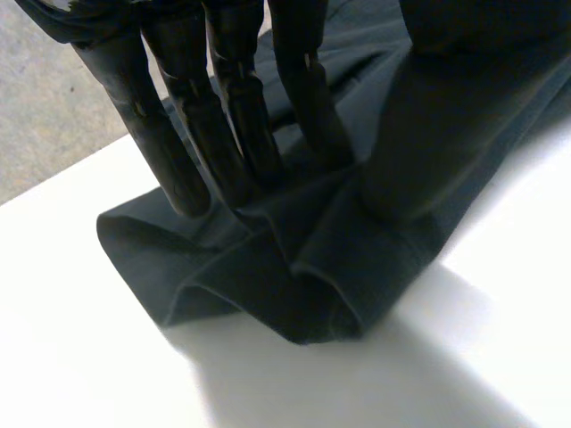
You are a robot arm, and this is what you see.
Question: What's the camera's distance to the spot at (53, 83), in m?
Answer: I'd estimate 0.544 m.

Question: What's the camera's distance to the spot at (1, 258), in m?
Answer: I'd estimate 0.283 m.

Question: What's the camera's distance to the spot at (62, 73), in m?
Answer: I'd estimate 0.545 m.

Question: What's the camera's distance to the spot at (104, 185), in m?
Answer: I'd estimate 0.386 m.

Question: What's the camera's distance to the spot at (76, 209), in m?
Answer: I'd estimate 0.351 m.

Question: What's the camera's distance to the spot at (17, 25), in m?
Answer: I'd estimate 0.503 m.

